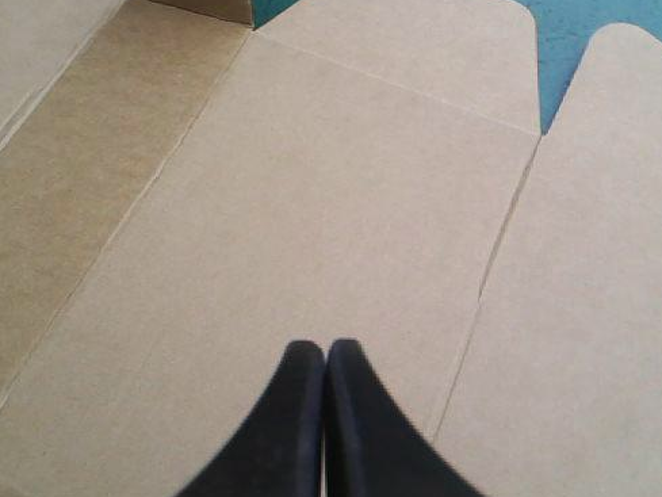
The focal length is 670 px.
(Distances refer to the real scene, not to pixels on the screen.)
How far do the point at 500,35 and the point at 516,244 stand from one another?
0.471 feet

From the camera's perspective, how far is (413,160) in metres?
0.371

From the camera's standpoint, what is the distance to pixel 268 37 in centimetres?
41.1

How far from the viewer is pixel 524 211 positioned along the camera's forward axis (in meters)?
0.357

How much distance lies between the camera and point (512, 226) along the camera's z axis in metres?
0.353

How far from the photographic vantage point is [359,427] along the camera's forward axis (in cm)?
9.0

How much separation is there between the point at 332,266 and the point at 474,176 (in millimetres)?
95

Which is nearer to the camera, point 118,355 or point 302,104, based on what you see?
point 118,355

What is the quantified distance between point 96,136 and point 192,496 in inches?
13.30

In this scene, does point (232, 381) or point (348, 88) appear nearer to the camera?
point (232, 381)

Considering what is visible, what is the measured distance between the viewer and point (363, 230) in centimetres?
35.2

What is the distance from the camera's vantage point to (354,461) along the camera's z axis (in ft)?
0.270

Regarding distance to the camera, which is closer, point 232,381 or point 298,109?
point 232,381

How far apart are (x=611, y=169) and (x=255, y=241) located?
7.74 inches

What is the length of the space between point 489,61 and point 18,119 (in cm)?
28.0

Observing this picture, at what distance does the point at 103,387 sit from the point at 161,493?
0.056 m

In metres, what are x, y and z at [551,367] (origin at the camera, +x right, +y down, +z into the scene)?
(0.103, 0.055, 0.321)

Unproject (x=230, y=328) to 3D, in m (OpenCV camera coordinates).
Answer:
(-0.049, 0.039, 0.327)

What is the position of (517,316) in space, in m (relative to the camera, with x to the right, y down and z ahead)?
(0.091, 0.033, 0.332)

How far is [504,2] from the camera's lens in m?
0.424

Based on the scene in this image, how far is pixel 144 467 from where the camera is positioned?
11.74 inches
